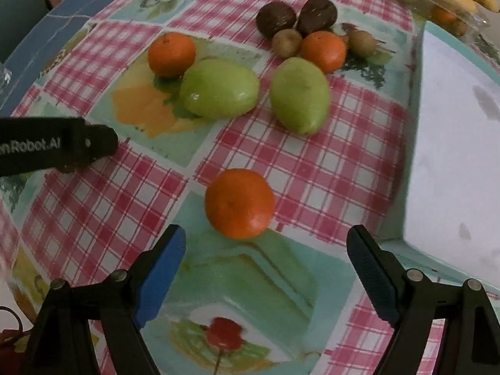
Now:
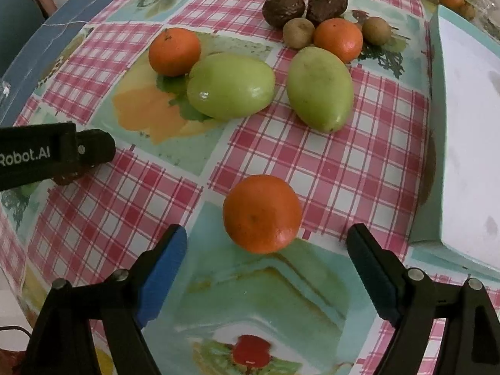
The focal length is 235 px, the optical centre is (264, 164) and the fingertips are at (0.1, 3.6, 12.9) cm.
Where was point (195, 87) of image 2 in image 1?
[187, 89]
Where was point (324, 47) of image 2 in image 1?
[308, 57]
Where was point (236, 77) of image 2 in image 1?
[224, 82]
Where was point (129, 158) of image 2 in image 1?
[124, 149]
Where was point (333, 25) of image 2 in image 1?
[318, 38]
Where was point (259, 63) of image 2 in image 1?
[245, 70]
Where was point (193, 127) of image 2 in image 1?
[183, 125]
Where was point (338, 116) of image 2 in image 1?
[313, 121]
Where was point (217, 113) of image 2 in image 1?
[205, 113]
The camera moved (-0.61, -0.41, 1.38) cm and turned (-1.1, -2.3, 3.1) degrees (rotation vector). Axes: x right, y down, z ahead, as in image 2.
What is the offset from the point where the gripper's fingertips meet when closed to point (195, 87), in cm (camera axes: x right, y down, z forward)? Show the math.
Same point in image 1: (187, 89)
Lens distortion: small
With the camera's turn undone = (187, 89) rotated by (1.1, 2.3, -3.1) degrees = (193, 89)
Shift in x = 193 - 195 = -2 px, too small to triangulate
Depth ~ 11.8 cm
Right of the camera ~ -3.7 cm
Down from the camera ~ -4.1 cm
From the fingertips = (right, down, depth) - fingertips = (-3.7, -4.1, 11.8) - (0.1, 3.6, 12.9) = (-3.8, -7.7, -1.1) cm
Between the fingers? no
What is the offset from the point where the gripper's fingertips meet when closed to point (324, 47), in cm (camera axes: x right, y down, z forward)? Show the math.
Same point in image 1: (308, 57)
Lens distortion: too large to triangulate
Depth ~ 14.0 cm
Right of the camera ~ 4.0 cm
Down from the camera ~ -7.9 cm
From the fingertips = (right, down, depth) - fingertips = (4.0, -7.9, 14.0) - (0.1, 3.6, 12.9) = (3.9, -11.5, 1.1) cm
Between the fingers? no
